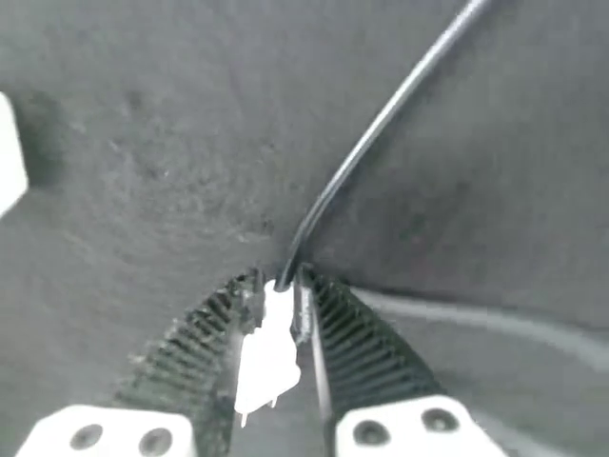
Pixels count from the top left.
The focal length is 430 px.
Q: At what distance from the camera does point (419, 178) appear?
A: 11.1 centimetres
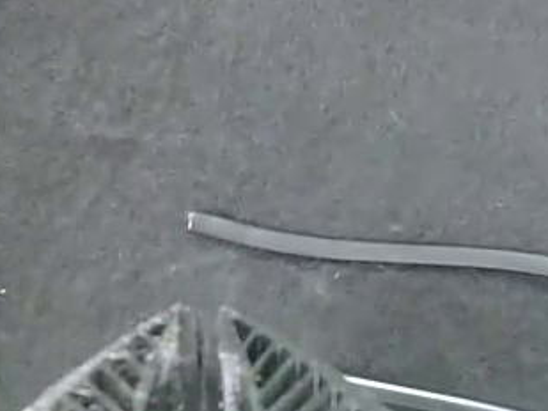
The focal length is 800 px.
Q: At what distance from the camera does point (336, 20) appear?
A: 18.9 centimetres
